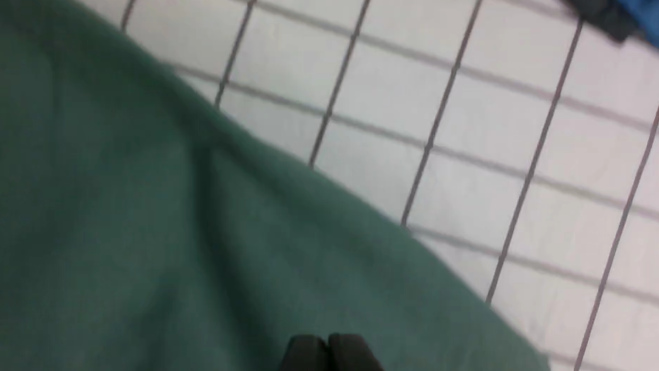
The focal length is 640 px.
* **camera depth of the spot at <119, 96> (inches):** 11
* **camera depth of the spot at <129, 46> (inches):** 10
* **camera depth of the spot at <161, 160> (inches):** 11
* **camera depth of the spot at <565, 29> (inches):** 13
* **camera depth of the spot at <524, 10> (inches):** 12
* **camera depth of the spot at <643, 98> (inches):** 13
